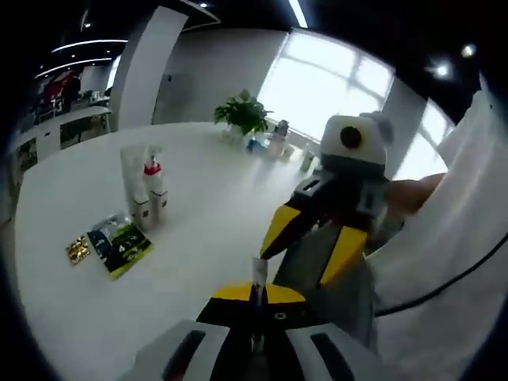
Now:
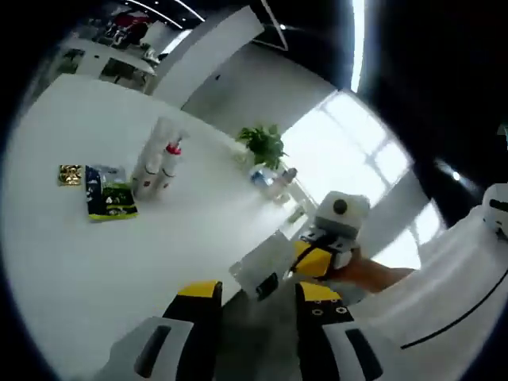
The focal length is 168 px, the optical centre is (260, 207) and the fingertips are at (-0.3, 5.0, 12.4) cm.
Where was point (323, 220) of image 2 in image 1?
[331, 157]
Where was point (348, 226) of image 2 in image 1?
[370, 163]
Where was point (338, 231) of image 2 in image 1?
[358, 171]
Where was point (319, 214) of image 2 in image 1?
[324, 151]
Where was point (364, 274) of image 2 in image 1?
[398, 199]
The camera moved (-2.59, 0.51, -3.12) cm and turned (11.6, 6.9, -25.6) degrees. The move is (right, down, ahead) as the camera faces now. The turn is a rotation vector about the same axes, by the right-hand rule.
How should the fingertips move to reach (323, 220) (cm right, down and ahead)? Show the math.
In image 1: (331, 157)
Lens distortion: too large to triangulate
Depth ≈ 24.9 cm
Right of the camera ≈ 9.9 cm
Down from the camera ≈ 2.0 cm
From the fingertips = (right, down, depth) - fingertips = (9.9, 2.0, 24.9) - (-0.3, 5.0, 12.4) = (10.2, -3.0, 12.5) cm
Would closing now pinch that exact spot? no
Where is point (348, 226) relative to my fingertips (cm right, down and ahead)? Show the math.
In image 1: (370, 163)
Lens distortion: too large to triangulate
Depth ≈ 22.3 cm
Right of the camera ≈ 13.1 cm
Down from the camera ≈ 2.9 cm
From the fingertips = (right, down, depth) - fingertips = (13.1, 2.9, 22.3) - (-0.3, 5.0, 12.4) = (13.4, -2.1, 9.9) cm
Would closing now pinch that exact spot? no
